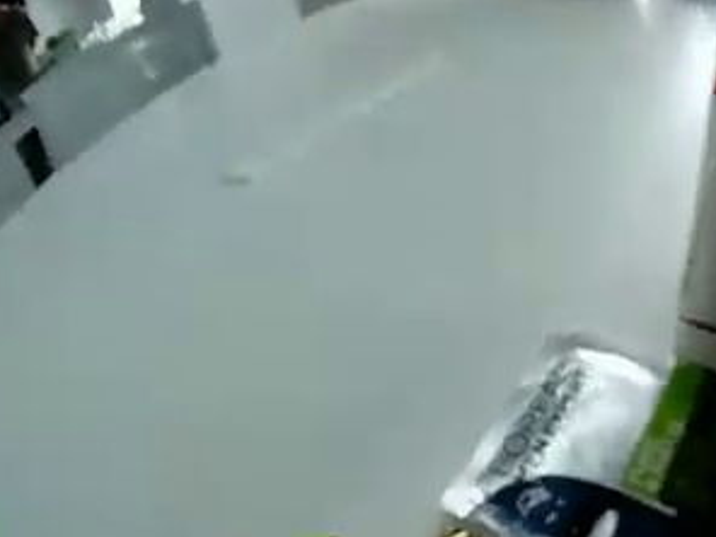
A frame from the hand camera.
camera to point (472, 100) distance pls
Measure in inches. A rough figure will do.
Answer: 19 inches
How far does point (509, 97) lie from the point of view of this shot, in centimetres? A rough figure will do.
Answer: 47 centimetres
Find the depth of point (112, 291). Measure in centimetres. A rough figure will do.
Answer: 43 centimetres
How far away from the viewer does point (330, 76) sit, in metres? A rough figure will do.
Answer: 0.67 metres
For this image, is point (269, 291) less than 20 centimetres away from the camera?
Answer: Nope
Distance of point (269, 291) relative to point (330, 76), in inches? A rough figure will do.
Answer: 17 inches
